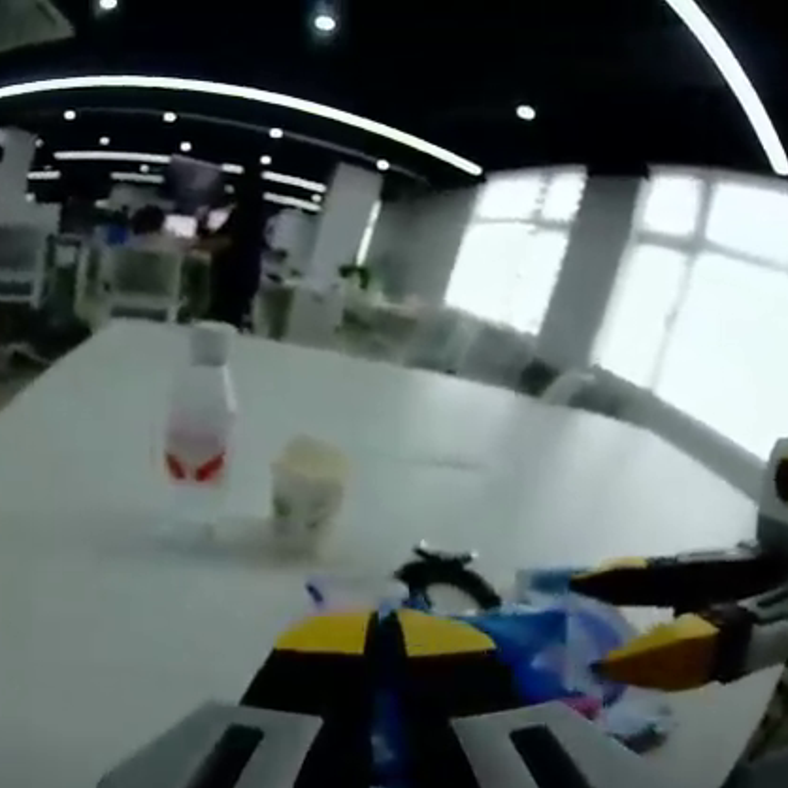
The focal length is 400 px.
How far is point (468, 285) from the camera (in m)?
4.092
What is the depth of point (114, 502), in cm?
30.4
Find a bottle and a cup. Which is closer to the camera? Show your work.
Bottle: at (202, 411), depth ≈ 26.1 cm
Cup: at (308, 502), depth ≈ 30.8 cm
Comparison: 26.1 < 30.8
Answer: bottle
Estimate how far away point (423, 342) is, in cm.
271.5
